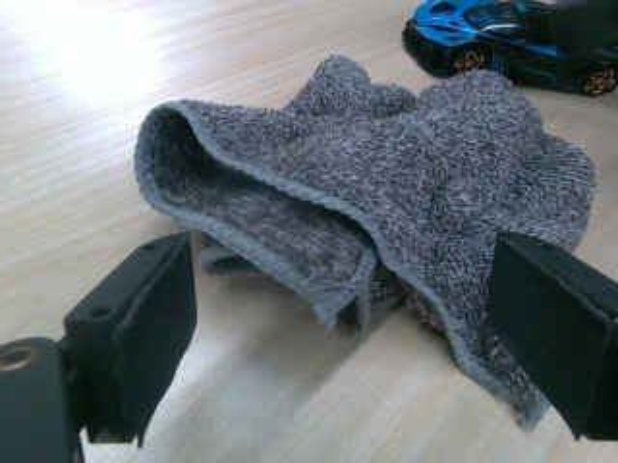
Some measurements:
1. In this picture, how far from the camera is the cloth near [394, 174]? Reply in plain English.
The estimated depth of the cloth near [394, 174] from the camera is 5.4 inches.
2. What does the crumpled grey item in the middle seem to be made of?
Fuzzy, towel-like fabric
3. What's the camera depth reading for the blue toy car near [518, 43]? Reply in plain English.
The estimated depth of the blue toy car near [518, 43] from the camera is 9.8 inches.
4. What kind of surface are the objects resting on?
They are resting on a light surface with a wood-grain look.
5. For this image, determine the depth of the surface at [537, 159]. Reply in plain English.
From the lens, the surface at [537, 159] is about 6.6 inches away.
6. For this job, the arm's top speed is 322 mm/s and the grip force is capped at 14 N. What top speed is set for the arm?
322 mm/s
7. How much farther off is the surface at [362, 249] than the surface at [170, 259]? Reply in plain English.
From the camera, the surface at [362, 249] is more distant than the surface at [170, 259] by 1.9 inches.
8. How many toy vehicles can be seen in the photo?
One
